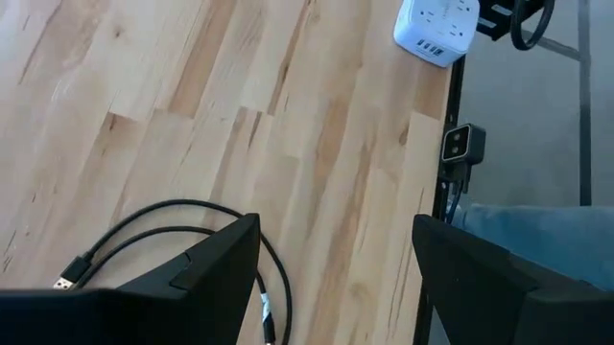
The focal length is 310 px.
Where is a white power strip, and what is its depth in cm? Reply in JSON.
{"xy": [436, 25], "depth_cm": 41.6}
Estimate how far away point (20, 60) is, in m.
0.325
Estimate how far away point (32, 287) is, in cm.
29.1
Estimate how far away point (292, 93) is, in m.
0.391
